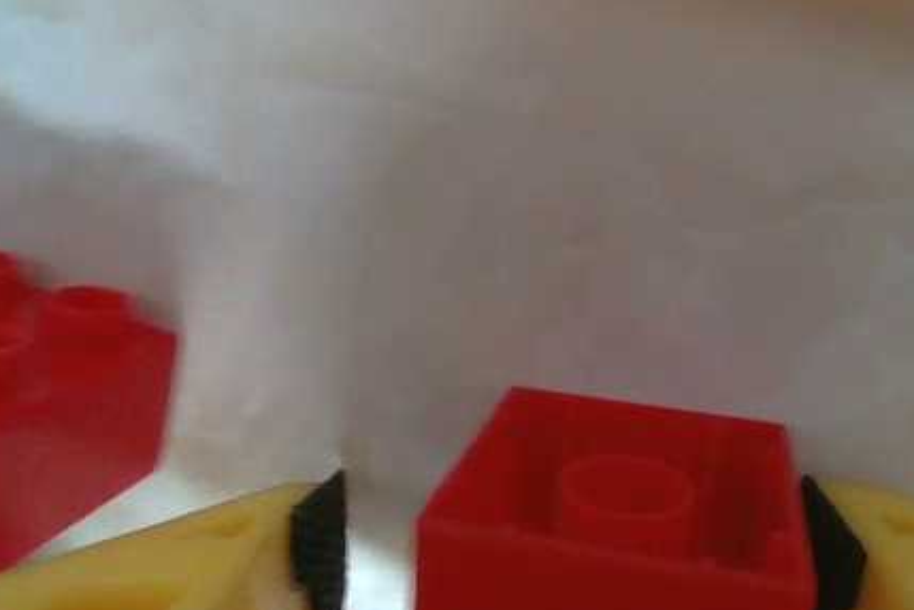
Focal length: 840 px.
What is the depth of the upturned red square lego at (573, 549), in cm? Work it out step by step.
Physical size: about 3.3 cm
Opposite edges: (416, 549), (808, 549)
Size in the image = 808 - 416 = 392 px
Distance from the camera = focal length * physical size / size in the image = 840 * 3.3 / 392 = 7.1 cm
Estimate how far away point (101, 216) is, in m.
0.106
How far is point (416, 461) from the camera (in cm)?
10.2
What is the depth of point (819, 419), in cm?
9.2
